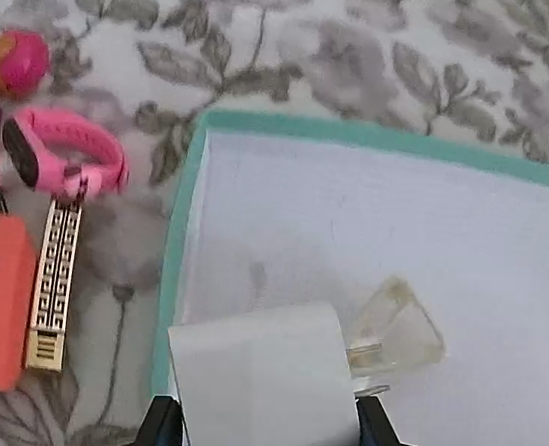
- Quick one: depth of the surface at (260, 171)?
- That's 21.9cm.
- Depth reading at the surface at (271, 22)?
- Close to 26.9cm.
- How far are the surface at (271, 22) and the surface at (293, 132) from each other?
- About 10.4cm.
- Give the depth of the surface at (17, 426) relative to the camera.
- About 15.8cm.
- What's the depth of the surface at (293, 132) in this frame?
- 20.8cm.
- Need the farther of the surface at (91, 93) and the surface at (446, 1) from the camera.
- The surface at (446, 1) is further away.
